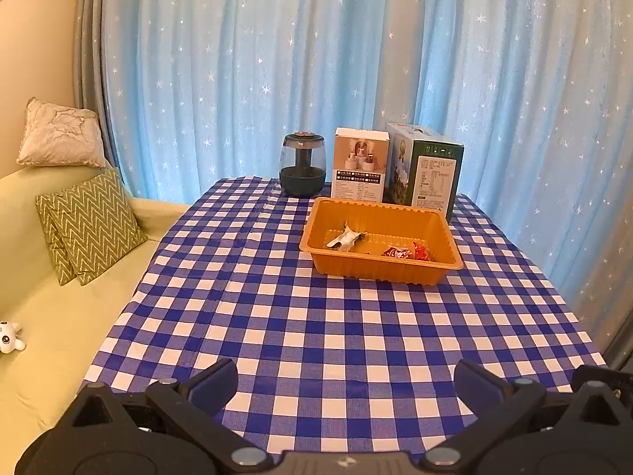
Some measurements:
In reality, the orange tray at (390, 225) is 0.276 m wide.
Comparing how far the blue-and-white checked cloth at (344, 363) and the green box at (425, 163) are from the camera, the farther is the green box.
